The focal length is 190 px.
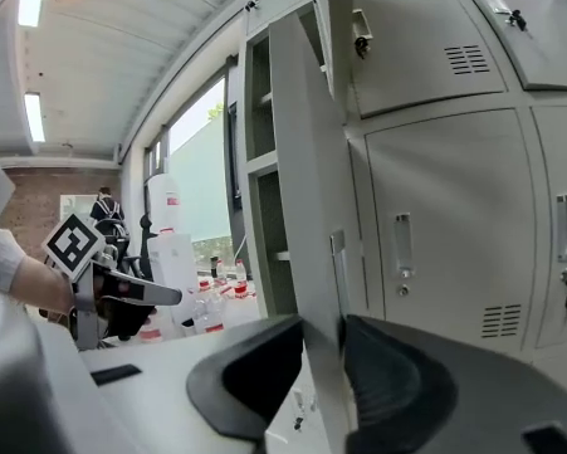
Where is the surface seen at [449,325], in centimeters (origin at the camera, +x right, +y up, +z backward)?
(26.2, -16.6, -21.6)

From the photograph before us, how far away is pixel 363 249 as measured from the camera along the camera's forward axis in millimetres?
301

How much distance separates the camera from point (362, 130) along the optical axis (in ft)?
0.931

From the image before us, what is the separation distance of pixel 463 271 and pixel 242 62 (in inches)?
29.35

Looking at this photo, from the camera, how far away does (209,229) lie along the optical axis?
2.027 metres

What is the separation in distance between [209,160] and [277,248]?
1.787m

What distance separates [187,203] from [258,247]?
2.171 meters

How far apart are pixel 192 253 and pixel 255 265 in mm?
1273

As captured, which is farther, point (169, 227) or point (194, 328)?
point (169, 227)

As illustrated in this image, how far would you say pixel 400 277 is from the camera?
26.6 centimetres

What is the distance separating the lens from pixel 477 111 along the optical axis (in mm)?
165

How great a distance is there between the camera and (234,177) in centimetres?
158.7

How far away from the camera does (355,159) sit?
0.975ft

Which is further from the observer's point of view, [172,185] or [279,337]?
[172,185]

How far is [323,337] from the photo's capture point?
0.094 meters

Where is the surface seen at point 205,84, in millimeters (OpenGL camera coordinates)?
(-1003, 1668, -1957)

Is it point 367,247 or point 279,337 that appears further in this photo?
point 367,247

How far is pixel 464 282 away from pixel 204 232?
2.215 m

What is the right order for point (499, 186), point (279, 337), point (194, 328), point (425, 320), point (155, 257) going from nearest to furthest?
point (279, 337) < point (499, 186) < point (425, 320) < point (194, 328) < point (155, 257)

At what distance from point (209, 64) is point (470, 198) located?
98.66 inches

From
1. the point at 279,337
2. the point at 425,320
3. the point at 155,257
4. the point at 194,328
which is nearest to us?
the point at 279,337

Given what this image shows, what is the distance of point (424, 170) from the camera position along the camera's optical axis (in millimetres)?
230

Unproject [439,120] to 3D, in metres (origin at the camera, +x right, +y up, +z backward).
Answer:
(0.229, 0.167, -0.204)
